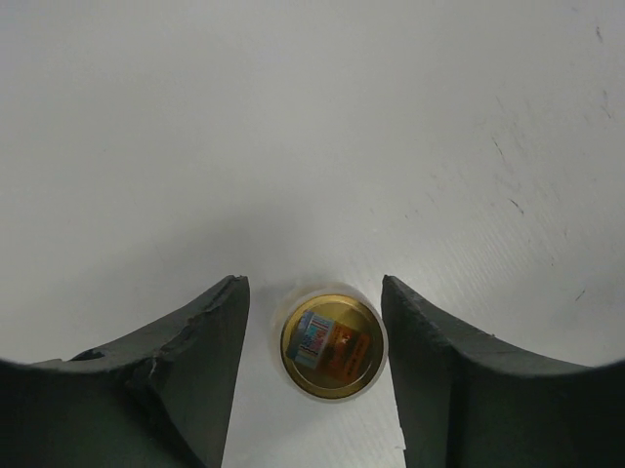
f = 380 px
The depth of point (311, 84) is 25.2 cm.
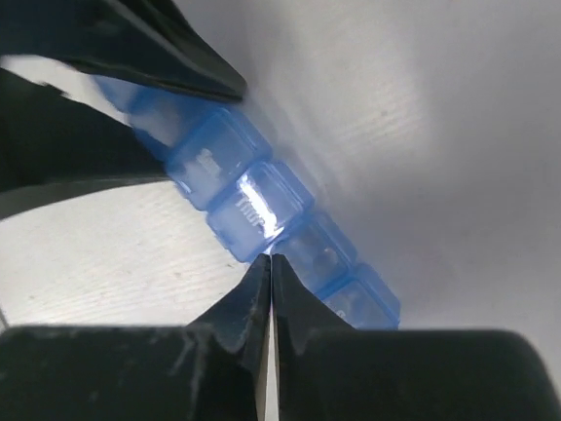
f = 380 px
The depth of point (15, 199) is 11.2 cm.
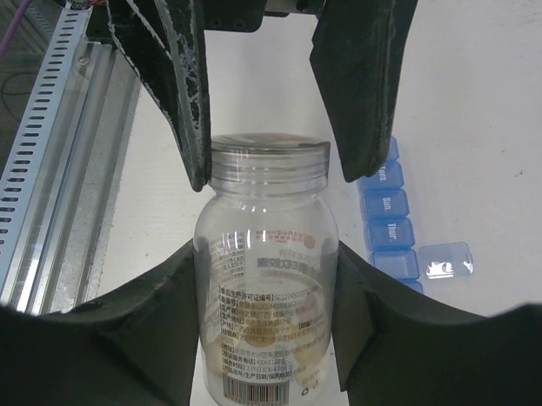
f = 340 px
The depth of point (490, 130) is 36.2 cm.
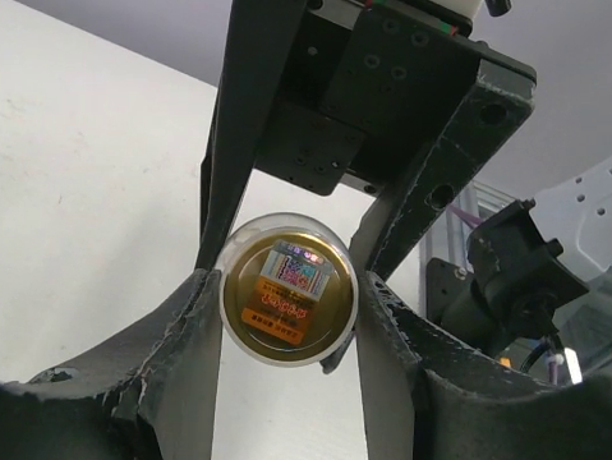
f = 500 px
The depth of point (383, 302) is 11.4 cm.
